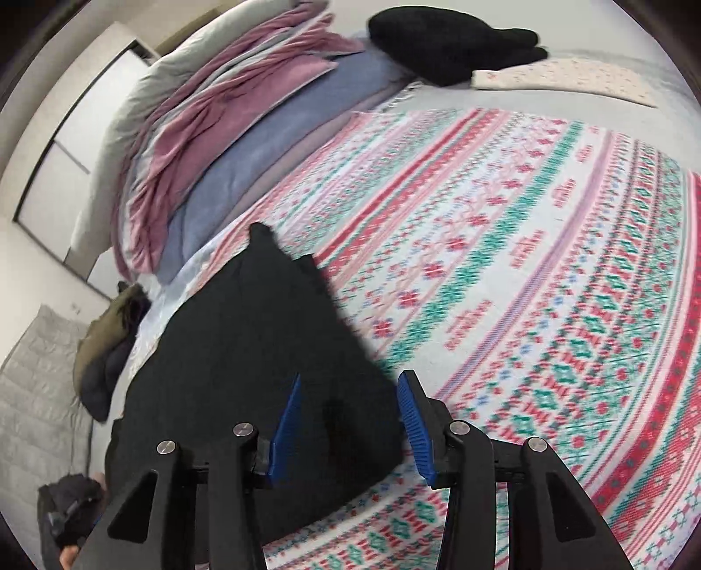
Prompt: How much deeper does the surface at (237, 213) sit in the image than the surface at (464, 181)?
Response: 31.3 cm

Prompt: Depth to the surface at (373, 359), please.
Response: 18.4 cm

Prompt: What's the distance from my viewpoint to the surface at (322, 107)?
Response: 46.0 cm

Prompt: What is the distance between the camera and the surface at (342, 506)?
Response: 13.7 cm

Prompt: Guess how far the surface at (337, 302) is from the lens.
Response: 23.5 cm

